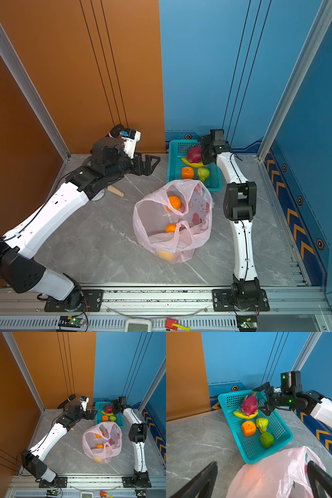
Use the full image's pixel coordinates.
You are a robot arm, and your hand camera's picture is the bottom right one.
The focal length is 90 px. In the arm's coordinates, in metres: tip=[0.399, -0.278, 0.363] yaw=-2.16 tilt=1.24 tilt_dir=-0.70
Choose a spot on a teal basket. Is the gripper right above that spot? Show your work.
Teal basket: at (278, 425)
Spot straight below the gripper: (236, 492)
Offset right in the picture ≈ 0.183 m
Offset up in the picture ≈ 0.277 m
Picture right, in the arm's axes = (cos(yaw), sin(yaw)) = (cos(-2.16), sin(-2.16)) = (-0.556, -0.831)
Picture up, in the arm's axes = (-sin(yaw), cos(yaw)) = (0.831, -0.556)
Move = offset right × picture right + offset up × picture up = 0.183 × (-0.556, -0.831) + 0.277 × (0.831, -0.556) = (0.128, -0.306) m
Goal = tip + move = (0.399, -0.278) + (0.128, -0.306) = (0.527, -0.584) m
Distance to move = √(0.128² + (-0.306)²) = 0.332 m
Lined up (within 0.02 m)? 0.332 ≥ 0.02, so no
